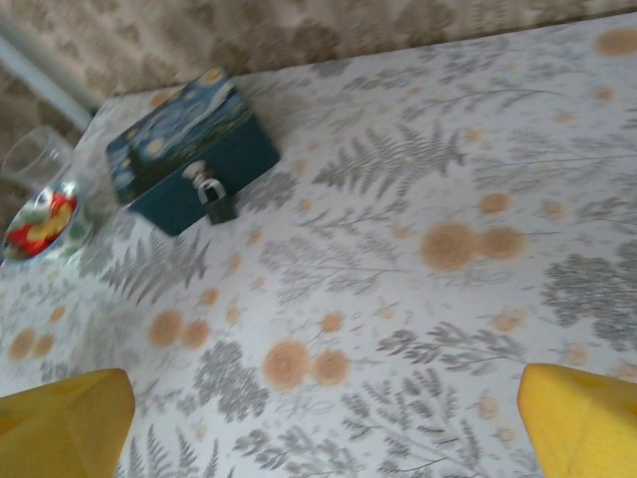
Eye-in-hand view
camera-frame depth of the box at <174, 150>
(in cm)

41.6 cm.

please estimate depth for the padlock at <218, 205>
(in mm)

427 mm.

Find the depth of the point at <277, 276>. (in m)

0.383 m.

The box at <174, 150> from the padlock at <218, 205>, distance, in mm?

74 mm.

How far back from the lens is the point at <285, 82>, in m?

0.535 m.

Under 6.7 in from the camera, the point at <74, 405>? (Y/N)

Y.

